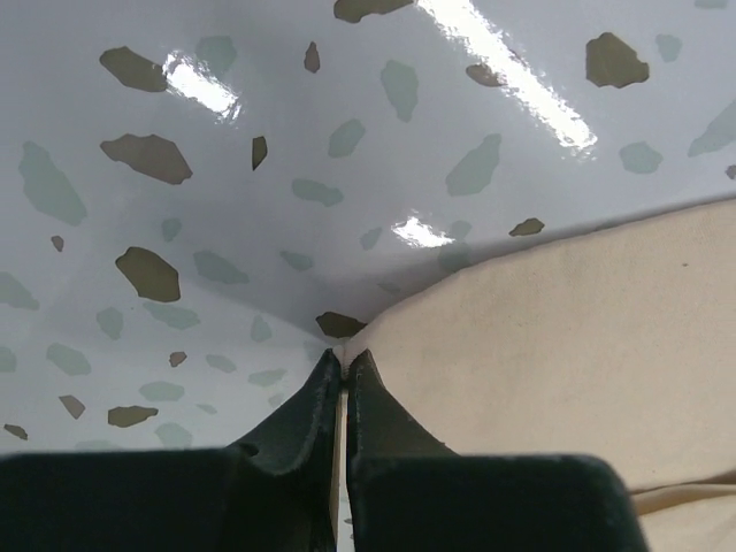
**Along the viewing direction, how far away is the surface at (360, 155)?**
11.6 centimetres.

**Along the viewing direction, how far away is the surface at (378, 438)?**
7.7 centimetres.

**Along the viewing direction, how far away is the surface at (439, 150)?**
11.7 centimetres.

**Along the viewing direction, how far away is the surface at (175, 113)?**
10.6 centimetres.

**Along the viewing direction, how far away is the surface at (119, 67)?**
9.9 centimetres.

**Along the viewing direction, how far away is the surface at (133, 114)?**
10.5 centimetres.

